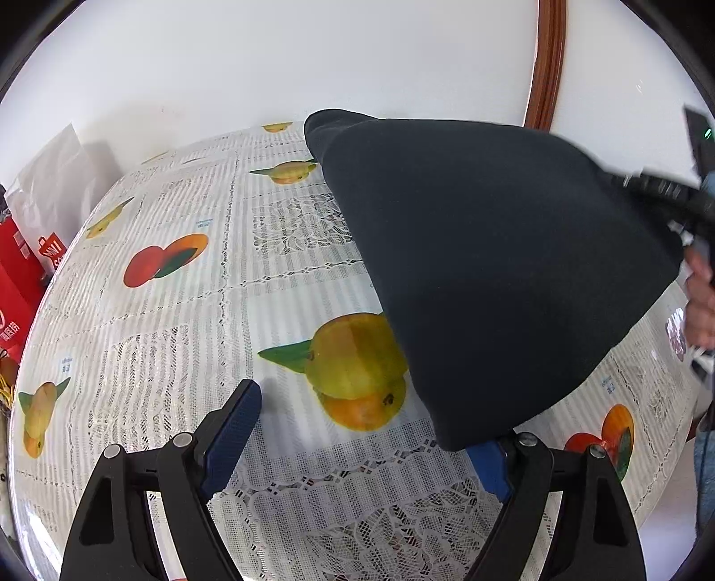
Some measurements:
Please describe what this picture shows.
A black gripper holds a dark piece of fabric over a table with a fruit-patterned covering, while another gripper and part of a hand are visible at the right edge.

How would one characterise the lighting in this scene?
Bright and fairly even.

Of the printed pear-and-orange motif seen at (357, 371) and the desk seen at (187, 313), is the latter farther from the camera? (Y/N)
Y

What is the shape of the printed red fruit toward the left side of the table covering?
The printed red fruit is roughly round.

